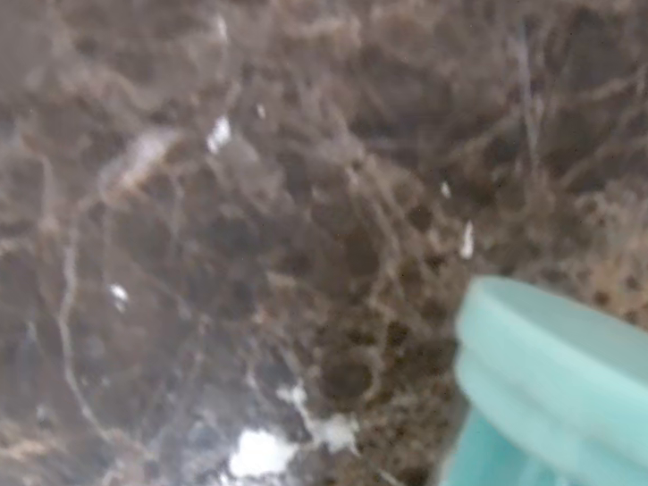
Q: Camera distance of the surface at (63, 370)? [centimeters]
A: ~10.0 cm.
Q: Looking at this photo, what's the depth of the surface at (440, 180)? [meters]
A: ~0.086 m.
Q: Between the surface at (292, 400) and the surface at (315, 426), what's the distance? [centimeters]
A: ~0.5 cm.
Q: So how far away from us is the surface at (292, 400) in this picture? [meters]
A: ~0.093 m.
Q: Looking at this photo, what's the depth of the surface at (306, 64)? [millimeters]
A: ~89 mm.
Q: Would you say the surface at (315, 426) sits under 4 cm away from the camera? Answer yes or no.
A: No.
